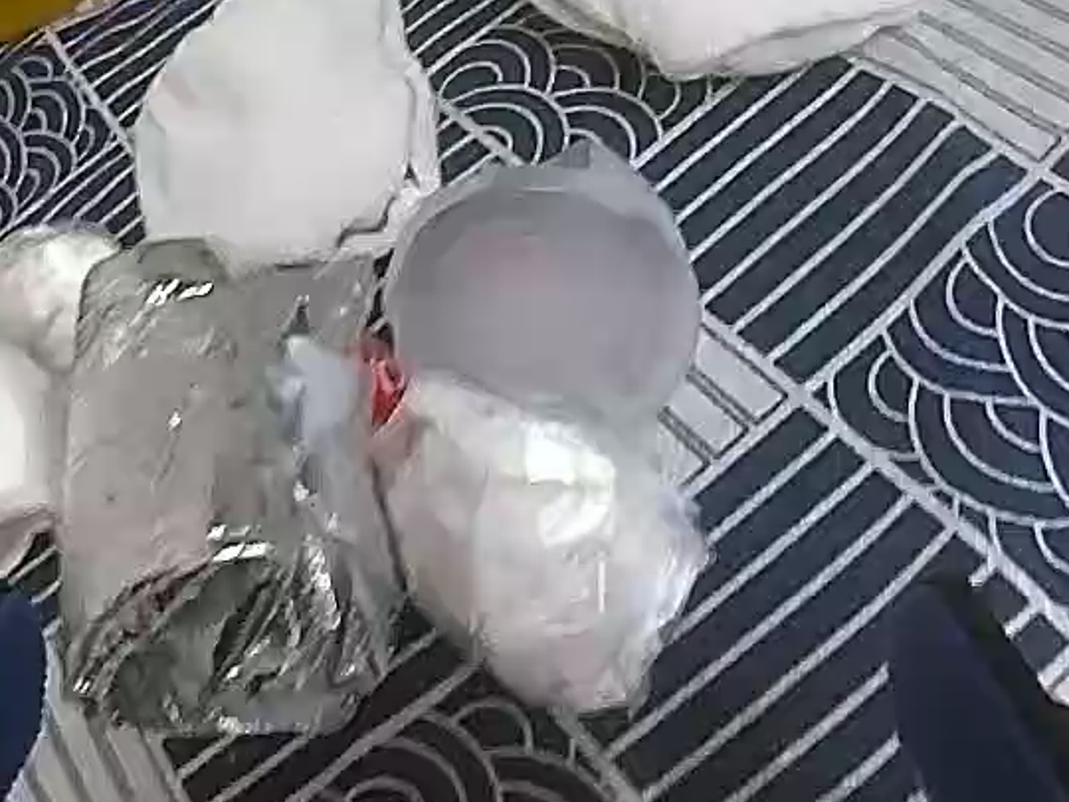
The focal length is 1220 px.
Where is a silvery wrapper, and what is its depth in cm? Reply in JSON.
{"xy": [230, 595], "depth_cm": 17.6}
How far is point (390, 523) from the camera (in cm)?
19.7
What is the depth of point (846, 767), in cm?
18.3
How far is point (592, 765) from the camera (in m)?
0.202
